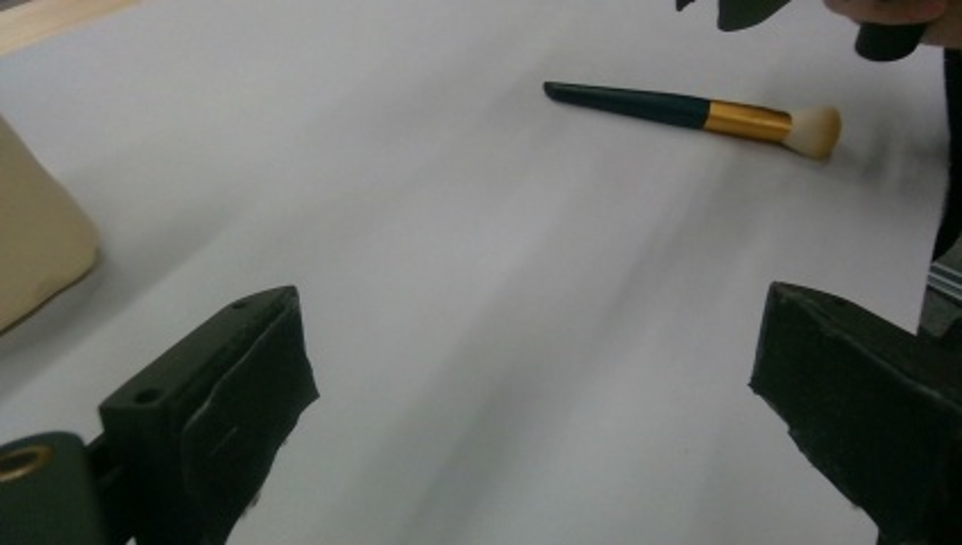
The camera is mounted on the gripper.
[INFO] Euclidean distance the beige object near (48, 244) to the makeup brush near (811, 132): 37.4 cm
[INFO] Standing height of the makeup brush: 2.0 cm
